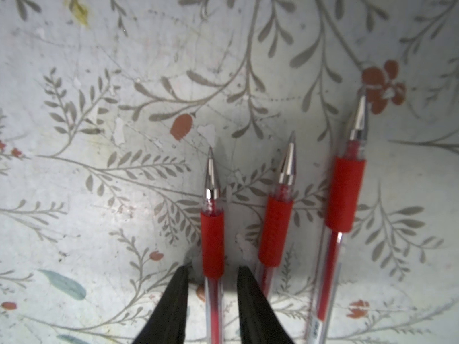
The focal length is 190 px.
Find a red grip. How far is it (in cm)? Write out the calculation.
Position in the image: (349, 168)
Edges: (338, 231), (350, 159)
Size in pixels = √((350 - 338)² + (231 - 159)²) = 73 px
Actual size ≈ 2.9 cm
Depth = focal length × actual size / size in pixels = 190 × 2.9 / 73 = 7.5 cm
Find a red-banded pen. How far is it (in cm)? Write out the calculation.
Position in the image: (280, 198)
Edges: (266, 211), (290, 216)
Size in pixels = √((290 - 266)² + (216 - 211)²) = 25 px
Actual size ≈ 1.0 cm
Depth = focal length × actual size / size in pixels = 190 × 1.0 / 25 = 7.6 cm
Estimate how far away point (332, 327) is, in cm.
10.9
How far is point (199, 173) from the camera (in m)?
0.085
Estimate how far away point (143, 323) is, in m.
0.107
